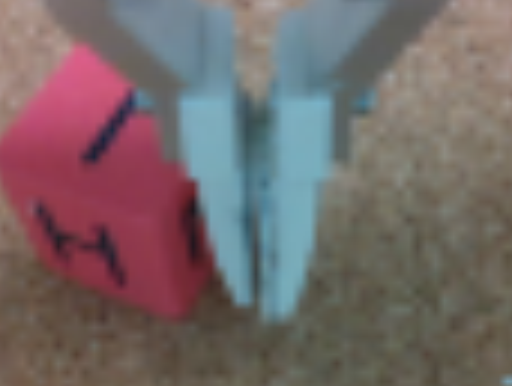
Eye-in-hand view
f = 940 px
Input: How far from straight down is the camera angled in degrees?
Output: Around 36 degrees
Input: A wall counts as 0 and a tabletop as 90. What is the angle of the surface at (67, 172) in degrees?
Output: Around 79 degrees
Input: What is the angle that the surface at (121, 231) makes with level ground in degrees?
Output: Around 90 degrees
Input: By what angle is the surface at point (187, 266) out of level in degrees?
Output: Around 90 degrees
